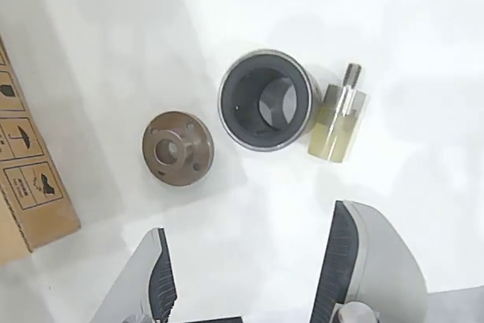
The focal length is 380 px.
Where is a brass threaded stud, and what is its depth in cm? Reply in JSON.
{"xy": [338, 130], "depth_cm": 24.8}
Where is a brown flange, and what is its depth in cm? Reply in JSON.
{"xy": [178, 149], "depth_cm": 27.8}
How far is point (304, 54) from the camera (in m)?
0.258
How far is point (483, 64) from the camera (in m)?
0.231
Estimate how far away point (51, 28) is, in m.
0.302
